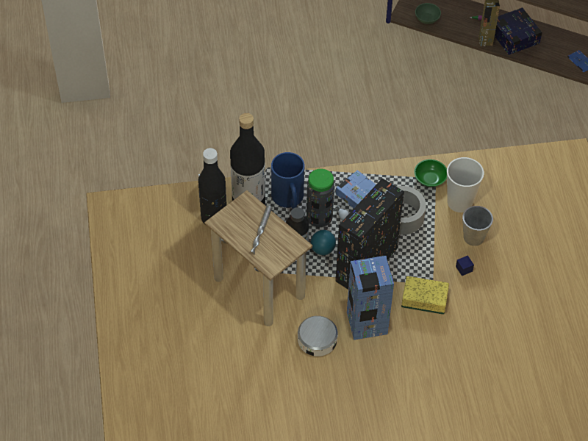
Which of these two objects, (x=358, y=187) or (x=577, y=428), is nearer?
(x=577, y=428)

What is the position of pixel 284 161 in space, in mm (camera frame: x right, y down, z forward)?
(-21, -134, 3151)

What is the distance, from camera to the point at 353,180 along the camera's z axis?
318.9 cm

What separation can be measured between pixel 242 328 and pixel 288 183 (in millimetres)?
348

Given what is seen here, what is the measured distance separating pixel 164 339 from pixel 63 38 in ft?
5.405

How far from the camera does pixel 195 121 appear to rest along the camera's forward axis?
14.881 ft

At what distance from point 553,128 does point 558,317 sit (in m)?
1.627

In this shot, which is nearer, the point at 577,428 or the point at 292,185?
the point at 577,428

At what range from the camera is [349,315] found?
298.1 cm

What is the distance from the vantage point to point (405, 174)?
10.614ft

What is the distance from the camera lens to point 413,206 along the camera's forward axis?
317.8 cm

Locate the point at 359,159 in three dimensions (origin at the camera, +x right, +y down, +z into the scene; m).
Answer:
(0.209, -0.197, 4.452)

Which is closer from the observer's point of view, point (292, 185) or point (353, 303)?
point (353, 303)

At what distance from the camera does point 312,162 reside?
4.443m

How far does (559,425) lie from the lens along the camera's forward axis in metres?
2.862

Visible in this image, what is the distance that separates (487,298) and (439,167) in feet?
1.188

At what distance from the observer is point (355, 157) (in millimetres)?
4456

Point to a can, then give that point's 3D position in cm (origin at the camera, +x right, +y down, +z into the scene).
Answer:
(317, 336), at (5.1, 24.5, 293.9)
